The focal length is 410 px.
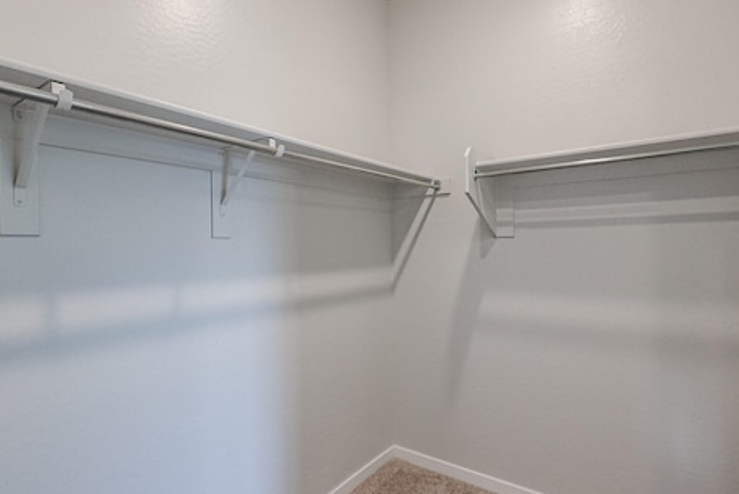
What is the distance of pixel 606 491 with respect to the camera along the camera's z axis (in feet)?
5.63

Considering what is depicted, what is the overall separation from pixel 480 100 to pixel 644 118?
2.22 feet

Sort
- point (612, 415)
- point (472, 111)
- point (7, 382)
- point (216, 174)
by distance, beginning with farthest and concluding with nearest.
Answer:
1. point (472, 111)
2. point (612, 415)
3. point (216, 174)
4. point (7, 382)

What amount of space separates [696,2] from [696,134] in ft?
1.99

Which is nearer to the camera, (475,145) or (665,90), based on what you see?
(665,90)

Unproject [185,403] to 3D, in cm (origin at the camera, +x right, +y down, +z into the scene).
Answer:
(-59, 50, 128)

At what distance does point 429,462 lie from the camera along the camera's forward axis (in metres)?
2.15

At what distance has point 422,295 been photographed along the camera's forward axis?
7.10 ft

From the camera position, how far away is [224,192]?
4.54 ft

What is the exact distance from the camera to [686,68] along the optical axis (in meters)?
1.54

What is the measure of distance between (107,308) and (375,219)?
4.37 feet

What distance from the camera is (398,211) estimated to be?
2245 mm

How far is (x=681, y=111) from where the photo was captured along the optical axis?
1.55m

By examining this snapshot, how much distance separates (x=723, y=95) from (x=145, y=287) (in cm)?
205

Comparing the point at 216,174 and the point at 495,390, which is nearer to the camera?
the point at 216,174

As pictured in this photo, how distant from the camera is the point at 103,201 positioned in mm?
1092

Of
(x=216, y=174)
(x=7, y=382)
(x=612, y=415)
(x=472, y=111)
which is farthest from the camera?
(x=472, y=111)

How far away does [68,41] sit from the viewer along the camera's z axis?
102 centimetres

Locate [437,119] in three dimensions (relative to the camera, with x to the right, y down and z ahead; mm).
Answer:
(346, -657, 2111)

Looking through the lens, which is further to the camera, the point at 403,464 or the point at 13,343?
the point at 403,464

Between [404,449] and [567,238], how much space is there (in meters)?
1.40

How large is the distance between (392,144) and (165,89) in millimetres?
1283

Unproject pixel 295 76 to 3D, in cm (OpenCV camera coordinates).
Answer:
(-31, -71, 169)
